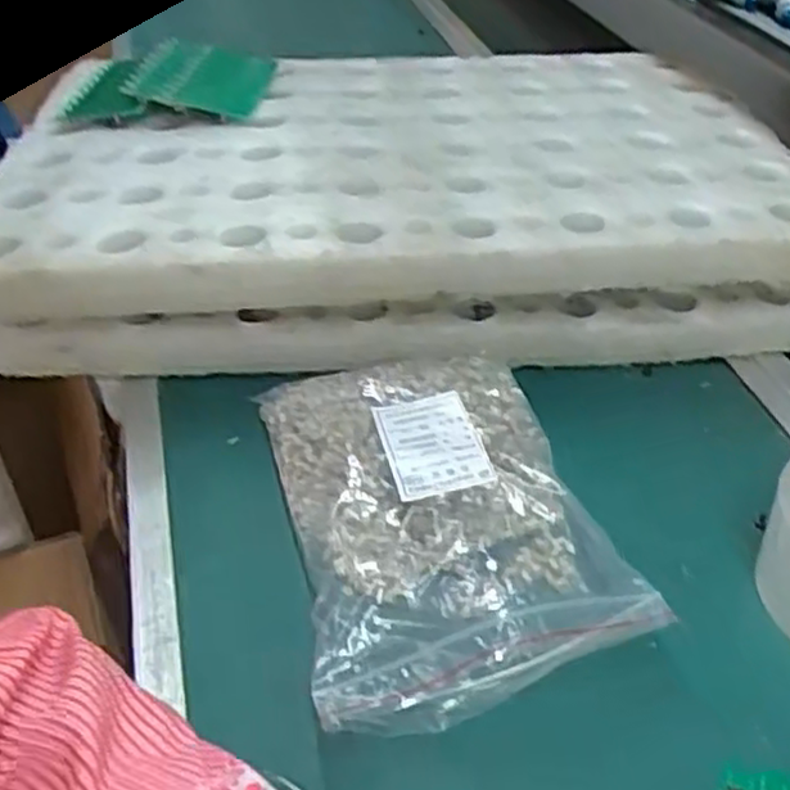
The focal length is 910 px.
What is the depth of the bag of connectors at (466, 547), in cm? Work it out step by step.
Edge pixels: (387, 363), (453, 726)
Actual size ~ 19.4 cm
Size in the image = sqrt((453 - 387)**2 + (726 - 363)**2) = 369 px
Depth = focal length * actual size / size in the image = 910 * 19.4 / 369 = 47.8 cm
